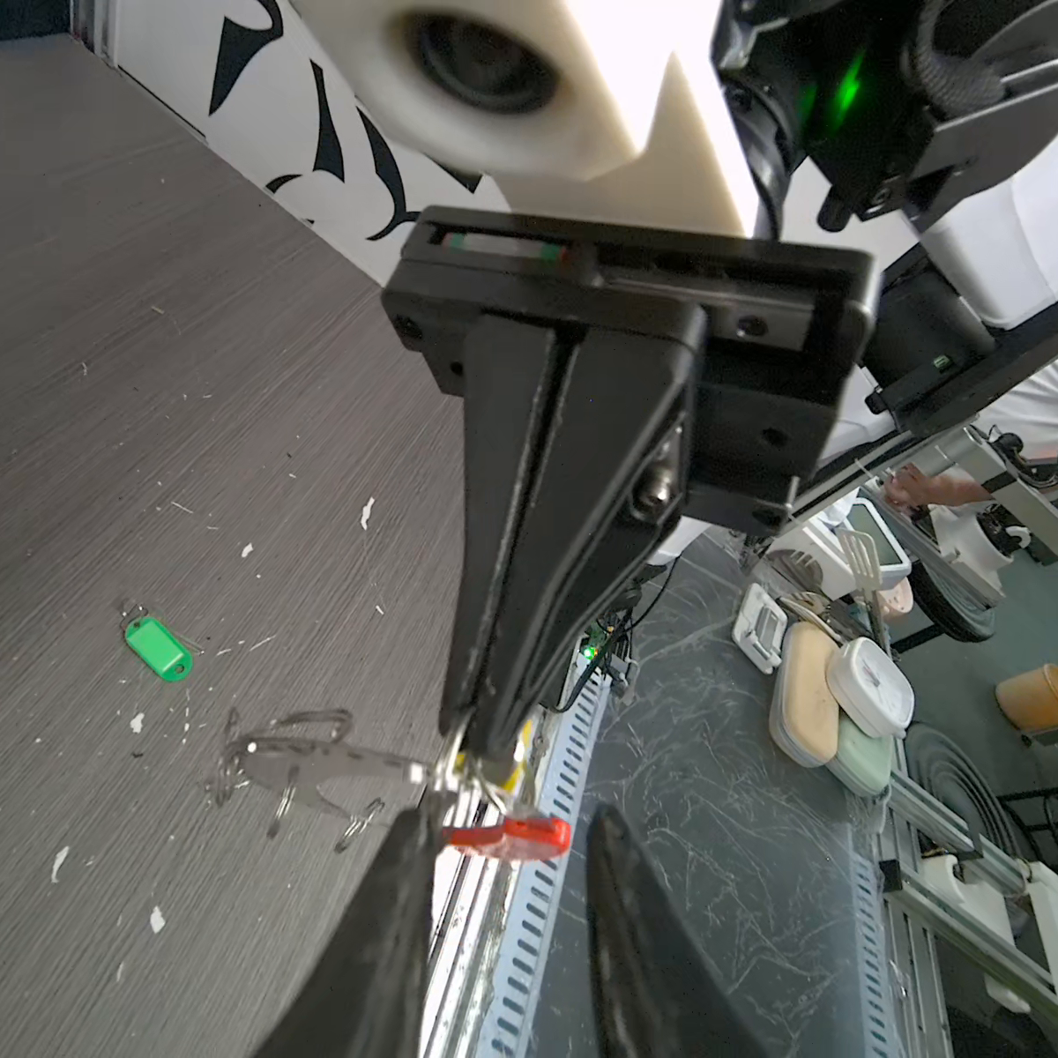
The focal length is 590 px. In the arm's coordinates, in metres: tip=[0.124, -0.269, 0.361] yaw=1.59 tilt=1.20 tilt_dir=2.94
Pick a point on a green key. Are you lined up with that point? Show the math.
Green key: at (152, 641)
Going straight down, the gripper lands at: (204, 972)
Error right in the image: about -0.082 m
Error up in the image: about 0.168 m
Image right, in the arm's axes = (cos(yaw), sin(yaw)) = (cos(1.59), sin(1.59)) = (-0.019, 1.000)
Image up, in the arm's axes = (-sin(yaw), cos(yaw)) = (-1.000, -0.019)
Move = error right * image right + error up * image up = -0.082 * (-0.019, 1.000) + 0.168 * (-1.000, -0.019) = (-0.166, -0.085) m
New position = tip + move = (0.124, -0.269) + (-0.166, -0.085) = (-0.042, -0.354) m
Length of the move = sqrt((-0.166)^2 + (-0.085)^2) = 0.186 m
Lined up (within 0.02 m)? 0.186 >= 0.02, so no
